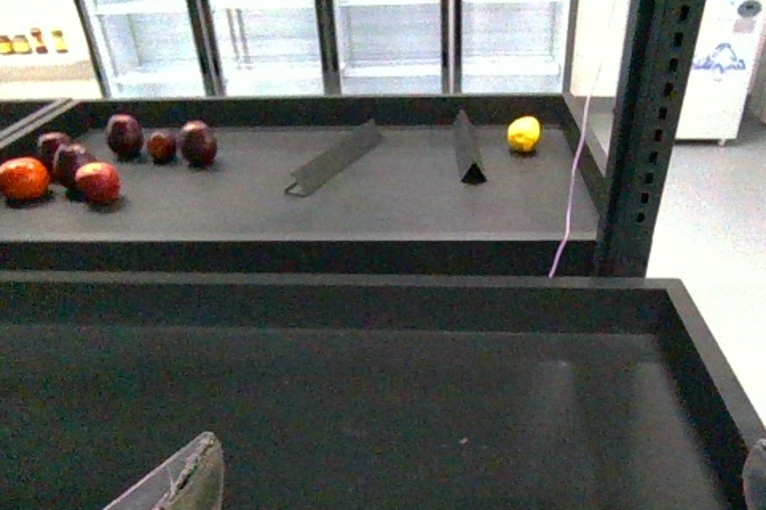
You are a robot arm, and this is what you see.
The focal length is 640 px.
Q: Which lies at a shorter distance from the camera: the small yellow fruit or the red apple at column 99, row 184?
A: The red apple.
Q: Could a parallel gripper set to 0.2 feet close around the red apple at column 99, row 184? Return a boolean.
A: False
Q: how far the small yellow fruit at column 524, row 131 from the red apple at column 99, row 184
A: 3 feet.
